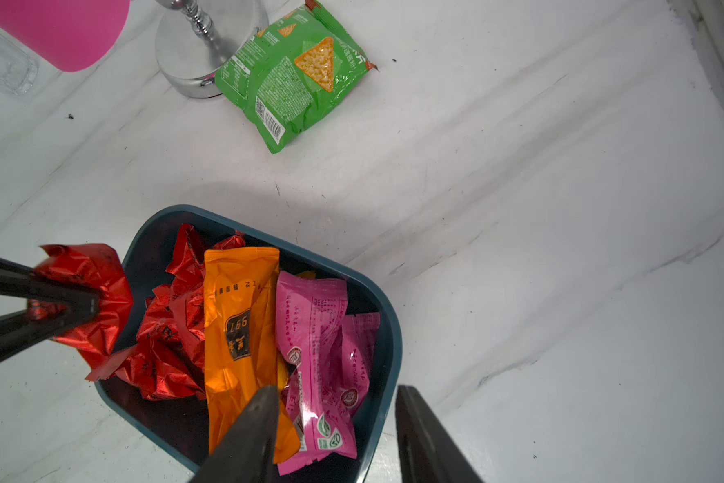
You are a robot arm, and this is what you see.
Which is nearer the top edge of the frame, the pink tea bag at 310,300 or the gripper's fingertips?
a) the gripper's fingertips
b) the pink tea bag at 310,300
b)
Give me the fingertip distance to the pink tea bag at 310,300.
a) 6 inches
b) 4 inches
b)
